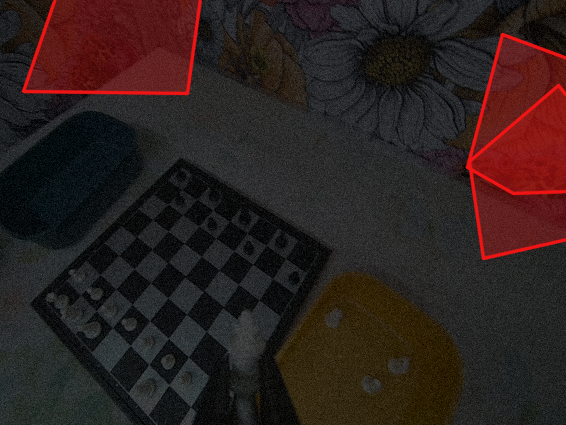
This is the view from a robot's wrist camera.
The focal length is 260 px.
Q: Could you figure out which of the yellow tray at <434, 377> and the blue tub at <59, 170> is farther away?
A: The blue tub sits farther back.
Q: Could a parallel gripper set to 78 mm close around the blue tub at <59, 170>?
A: No
